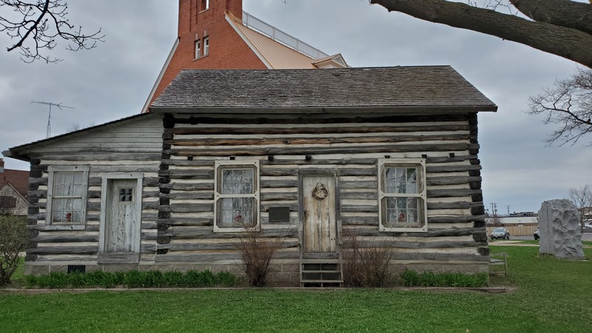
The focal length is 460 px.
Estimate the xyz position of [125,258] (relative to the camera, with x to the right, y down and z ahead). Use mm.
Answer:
(-3869, 2090, 10352)

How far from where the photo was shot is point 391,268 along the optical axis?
10172mm

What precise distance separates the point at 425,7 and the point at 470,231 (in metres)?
6.31

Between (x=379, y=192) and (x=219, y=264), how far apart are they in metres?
3.97

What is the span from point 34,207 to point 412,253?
8.77m

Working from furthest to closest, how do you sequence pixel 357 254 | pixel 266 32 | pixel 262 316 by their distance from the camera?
pixel 266 32 → pixel 357 254 → pixel 262 316

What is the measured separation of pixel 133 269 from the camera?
1023 centimetres

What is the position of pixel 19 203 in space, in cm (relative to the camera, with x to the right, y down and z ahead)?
(-2254, 305, 3722)

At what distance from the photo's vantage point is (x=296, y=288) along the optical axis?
30.4 ft

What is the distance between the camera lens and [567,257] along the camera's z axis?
16.6 metres

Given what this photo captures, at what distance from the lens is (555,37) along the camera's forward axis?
507cm

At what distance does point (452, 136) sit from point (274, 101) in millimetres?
4213

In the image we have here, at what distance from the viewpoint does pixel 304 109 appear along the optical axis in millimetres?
10422

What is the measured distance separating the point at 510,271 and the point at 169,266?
8811 mm

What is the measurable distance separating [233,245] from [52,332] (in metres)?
4.61

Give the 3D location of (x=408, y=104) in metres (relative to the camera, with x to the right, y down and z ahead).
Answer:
(2.55, -1.40, 10.30)

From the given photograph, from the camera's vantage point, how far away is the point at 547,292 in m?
8.98

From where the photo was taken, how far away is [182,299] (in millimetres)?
8180

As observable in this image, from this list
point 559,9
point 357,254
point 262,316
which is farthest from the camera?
point 357,254

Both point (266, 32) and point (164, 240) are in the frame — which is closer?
point (164, 240)

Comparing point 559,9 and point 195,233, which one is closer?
point 559,9

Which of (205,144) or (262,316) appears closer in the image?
(262,316)

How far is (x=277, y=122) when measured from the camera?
35.3ft
